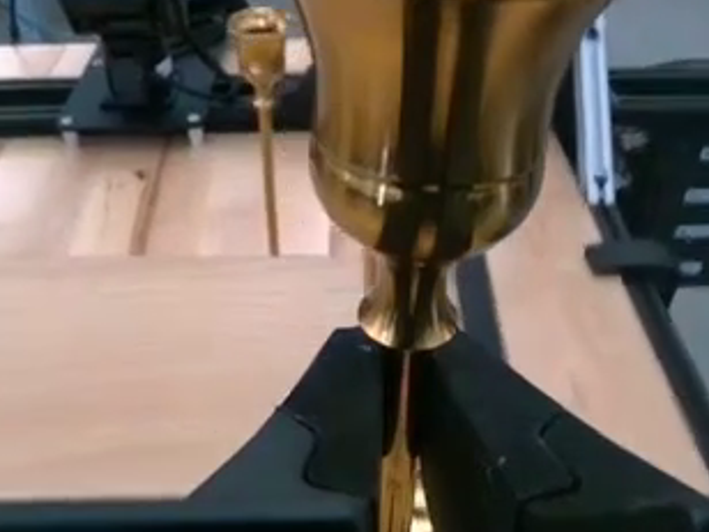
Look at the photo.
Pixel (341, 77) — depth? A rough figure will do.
8 cm.
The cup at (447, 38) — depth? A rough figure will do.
7 cm.
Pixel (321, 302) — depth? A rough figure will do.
28 cm.
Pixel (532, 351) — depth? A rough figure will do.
46 cm.
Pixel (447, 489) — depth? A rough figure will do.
8 cm.
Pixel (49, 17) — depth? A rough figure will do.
234 cm.
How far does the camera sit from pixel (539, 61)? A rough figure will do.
8 cm.
